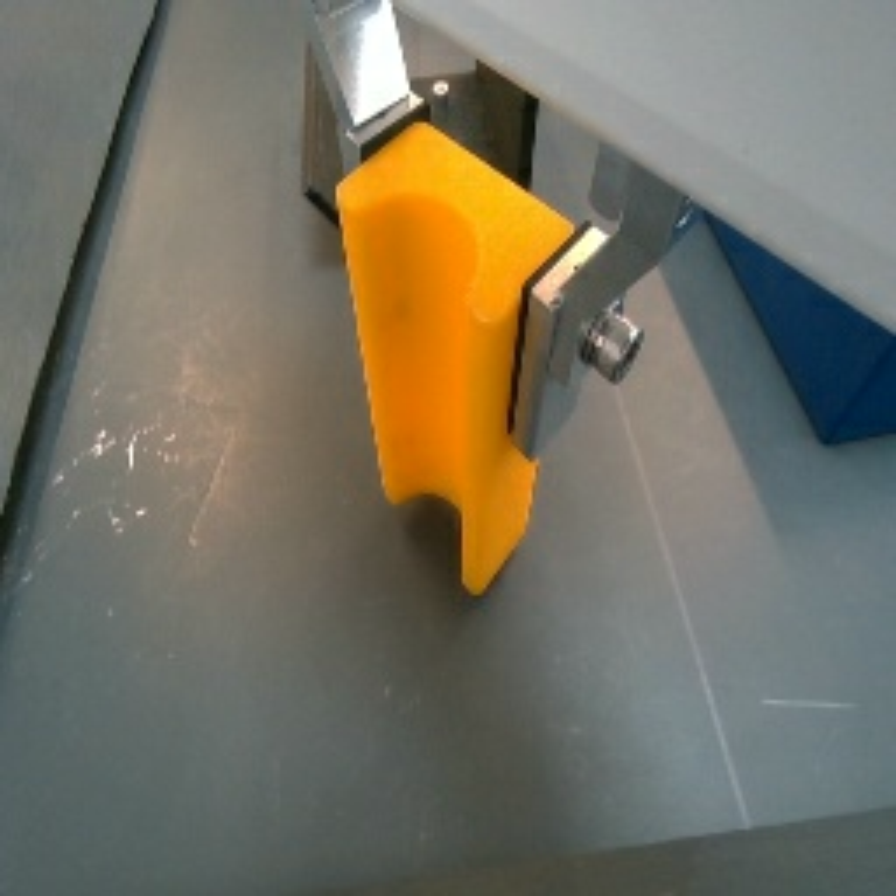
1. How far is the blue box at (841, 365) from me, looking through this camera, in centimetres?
20.7 cm
